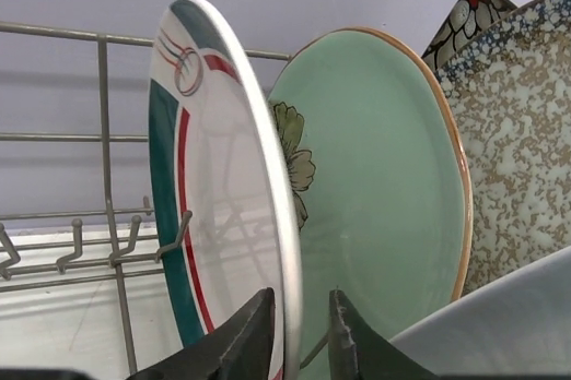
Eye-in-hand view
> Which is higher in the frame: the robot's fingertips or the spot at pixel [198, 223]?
the spot at pixel [198, 223]
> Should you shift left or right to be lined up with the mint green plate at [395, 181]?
right
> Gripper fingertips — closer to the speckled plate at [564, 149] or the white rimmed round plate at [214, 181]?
white rimmed round plate
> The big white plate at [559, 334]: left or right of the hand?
right
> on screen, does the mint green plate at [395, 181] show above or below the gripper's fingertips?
above
